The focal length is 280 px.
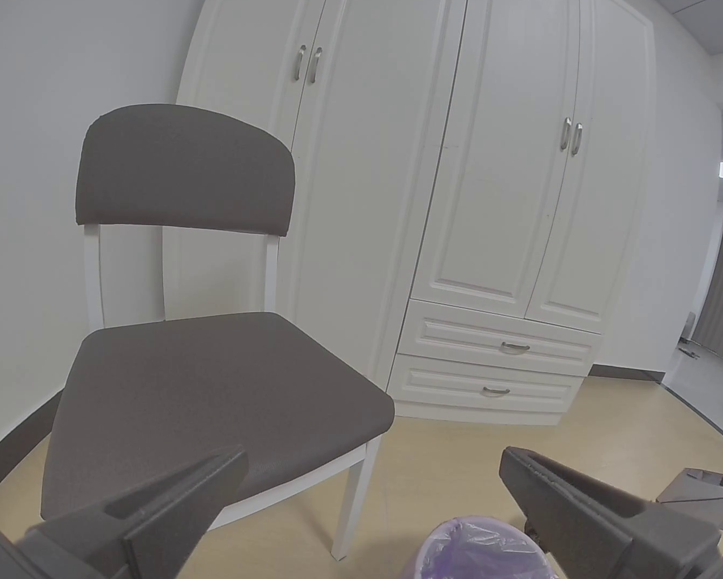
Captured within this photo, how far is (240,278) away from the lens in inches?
31.92

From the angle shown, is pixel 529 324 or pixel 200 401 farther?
pixel 529 324

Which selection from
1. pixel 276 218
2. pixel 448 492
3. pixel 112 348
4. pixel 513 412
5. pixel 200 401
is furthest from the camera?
pixel 513 412

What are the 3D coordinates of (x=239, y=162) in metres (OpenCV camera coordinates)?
(-0.218, -0.231, 0.463)

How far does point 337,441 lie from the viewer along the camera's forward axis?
0.864 ft

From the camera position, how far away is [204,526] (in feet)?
0.196

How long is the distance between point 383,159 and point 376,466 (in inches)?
33.95

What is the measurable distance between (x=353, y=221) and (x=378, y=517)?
77.4cm

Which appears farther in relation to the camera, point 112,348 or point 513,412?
point 513,412

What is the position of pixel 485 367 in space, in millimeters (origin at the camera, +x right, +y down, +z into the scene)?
(426, 263, 884)

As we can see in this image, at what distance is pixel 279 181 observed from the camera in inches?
20.69

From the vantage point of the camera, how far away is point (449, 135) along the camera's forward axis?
2.317 feet

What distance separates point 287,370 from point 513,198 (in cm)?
76.5

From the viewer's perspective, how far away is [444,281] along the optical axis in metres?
0.815

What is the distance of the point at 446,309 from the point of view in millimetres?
830

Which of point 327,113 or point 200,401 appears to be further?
point 327,113

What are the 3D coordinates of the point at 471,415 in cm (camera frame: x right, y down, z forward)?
(41.9, 47.3, 95.3)

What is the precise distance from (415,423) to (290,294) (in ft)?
2.060

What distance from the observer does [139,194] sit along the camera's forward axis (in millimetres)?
361

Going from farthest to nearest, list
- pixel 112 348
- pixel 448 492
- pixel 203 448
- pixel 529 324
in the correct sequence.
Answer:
pixel 529 324, pixel 448 492, pixel 112 348, pixel 203 448

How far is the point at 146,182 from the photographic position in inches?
14.37

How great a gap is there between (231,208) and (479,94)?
71.9cm

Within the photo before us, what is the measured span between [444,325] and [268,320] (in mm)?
546
